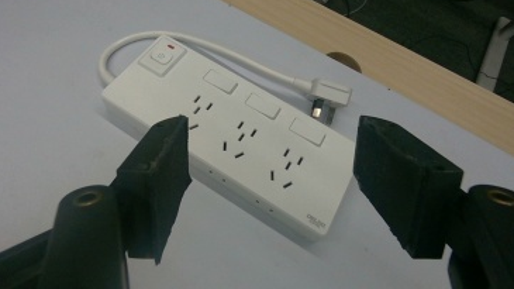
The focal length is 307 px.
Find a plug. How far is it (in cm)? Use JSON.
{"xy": [330, 95], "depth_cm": 27.0}
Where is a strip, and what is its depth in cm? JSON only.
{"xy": [228, 155], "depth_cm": 24.2}
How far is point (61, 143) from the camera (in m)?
0.257
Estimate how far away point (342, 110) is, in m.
0.303
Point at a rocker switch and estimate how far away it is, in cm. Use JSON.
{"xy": [161, 58], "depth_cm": 27.6}
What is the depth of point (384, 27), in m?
1.237
